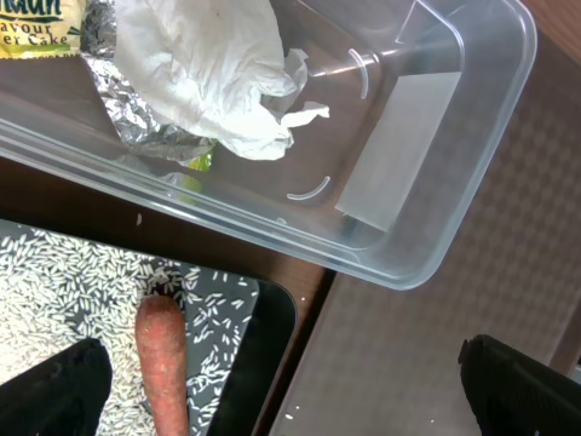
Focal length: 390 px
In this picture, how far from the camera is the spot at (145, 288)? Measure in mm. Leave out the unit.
228

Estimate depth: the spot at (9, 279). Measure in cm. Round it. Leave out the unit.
20

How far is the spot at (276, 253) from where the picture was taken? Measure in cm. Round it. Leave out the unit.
26

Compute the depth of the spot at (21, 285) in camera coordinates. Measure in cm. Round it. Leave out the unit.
20

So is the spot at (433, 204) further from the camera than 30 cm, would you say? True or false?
false

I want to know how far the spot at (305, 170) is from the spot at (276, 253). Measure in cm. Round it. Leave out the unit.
6

